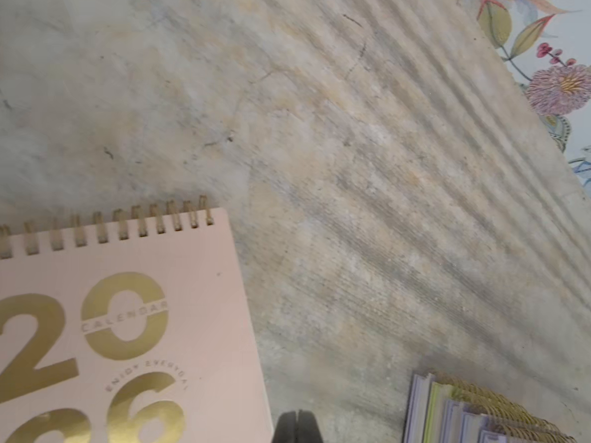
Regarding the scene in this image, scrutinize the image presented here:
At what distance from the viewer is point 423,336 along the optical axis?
0.926ft

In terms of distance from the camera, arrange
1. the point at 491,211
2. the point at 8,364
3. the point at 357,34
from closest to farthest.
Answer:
the point at 8,364, the point at 357,34, the point at 491,211

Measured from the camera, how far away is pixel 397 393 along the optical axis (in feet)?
0.836

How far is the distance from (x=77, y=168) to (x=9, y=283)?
0.056 meters

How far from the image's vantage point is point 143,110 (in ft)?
0.600

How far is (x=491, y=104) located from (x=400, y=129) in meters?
0.194

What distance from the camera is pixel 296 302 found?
0.217 meters

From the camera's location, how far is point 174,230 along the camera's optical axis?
16.9 centimetres

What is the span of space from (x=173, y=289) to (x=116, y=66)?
111mm

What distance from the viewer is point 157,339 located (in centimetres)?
15.6

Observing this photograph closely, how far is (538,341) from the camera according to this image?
40.4 cm

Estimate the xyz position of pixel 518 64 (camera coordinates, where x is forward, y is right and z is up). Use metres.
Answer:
(0.487, 0.316, 0.207)

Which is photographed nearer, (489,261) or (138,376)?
(138,376)

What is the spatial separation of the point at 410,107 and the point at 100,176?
0.878 ft

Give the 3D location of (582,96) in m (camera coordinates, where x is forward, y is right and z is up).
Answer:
(0.490, 0.413, 0.167)

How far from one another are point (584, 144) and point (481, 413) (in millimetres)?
531

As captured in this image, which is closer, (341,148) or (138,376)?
(138,376)

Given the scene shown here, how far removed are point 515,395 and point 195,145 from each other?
1.336 ft

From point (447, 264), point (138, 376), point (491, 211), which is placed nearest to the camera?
point (138, 376)

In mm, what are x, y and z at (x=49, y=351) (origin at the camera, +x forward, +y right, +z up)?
(133, -99, -50)

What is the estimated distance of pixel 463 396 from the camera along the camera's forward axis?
0.851 feet

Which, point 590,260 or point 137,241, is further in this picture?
point 590,260

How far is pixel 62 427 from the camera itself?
131mm
